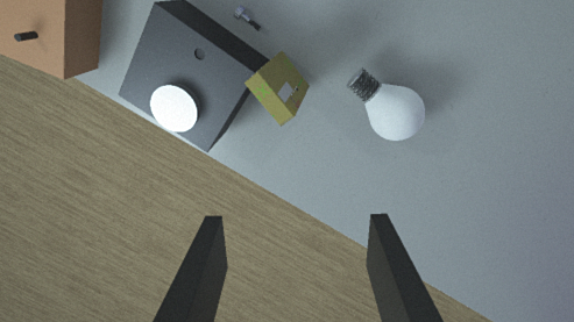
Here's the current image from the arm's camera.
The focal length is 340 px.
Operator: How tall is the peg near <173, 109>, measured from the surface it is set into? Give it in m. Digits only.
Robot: 0.010
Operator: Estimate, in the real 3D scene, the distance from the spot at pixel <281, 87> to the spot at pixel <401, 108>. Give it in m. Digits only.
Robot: 0.117
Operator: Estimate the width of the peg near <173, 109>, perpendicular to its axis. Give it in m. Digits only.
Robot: 0.050
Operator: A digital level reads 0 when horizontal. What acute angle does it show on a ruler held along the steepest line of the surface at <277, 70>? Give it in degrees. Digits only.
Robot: 90
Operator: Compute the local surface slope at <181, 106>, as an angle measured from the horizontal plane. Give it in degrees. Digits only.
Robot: 0
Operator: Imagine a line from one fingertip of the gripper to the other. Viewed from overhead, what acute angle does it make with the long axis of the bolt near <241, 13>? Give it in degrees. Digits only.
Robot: 38
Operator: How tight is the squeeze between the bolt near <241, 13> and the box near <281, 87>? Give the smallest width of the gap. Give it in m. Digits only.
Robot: 0.030
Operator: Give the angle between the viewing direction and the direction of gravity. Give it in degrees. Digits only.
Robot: 30
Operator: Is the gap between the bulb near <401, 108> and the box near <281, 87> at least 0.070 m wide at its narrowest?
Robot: No.
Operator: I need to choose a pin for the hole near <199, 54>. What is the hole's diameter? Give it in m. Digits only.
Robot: 0.011
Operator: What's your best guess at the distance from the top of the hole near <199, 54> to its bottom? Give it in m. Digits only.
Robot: 0.004
